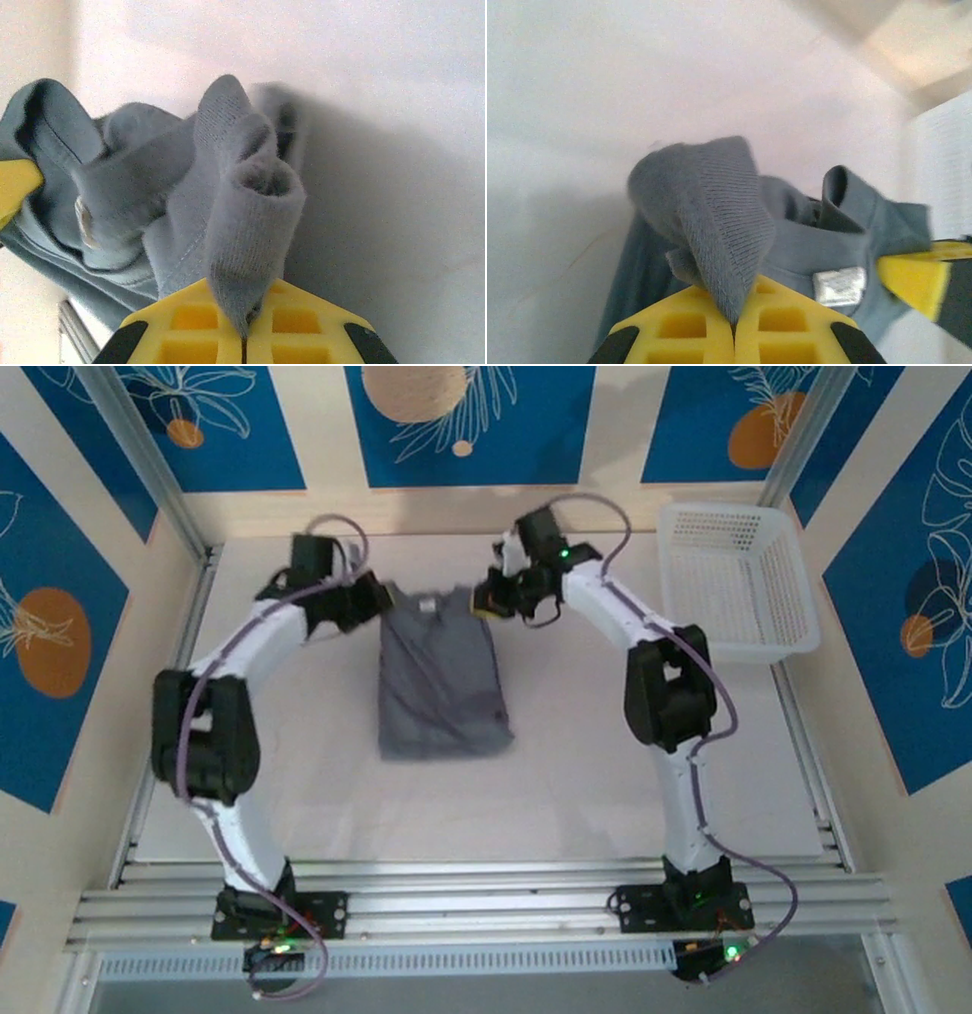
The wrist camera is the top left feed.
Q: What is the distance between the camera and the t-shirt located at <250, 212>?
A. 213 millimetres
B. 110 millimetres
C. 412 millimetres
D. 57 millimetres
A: D
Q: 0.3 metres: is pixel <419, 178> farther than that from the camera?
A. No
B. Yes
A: A
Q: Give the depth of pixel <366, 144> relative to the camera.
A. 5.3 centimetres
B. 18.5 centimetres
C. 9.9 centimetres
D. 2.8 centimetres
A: B
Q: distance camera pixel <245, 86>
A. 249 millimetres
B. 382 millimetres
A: A
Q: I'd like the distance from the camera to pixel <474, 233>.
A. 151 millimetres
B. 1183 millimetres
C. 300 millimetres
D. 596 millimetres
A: A
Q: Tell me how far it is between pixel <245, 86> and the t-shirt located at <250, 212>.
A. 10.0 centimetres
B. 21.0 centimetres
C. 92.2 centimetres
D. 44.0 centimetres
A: B
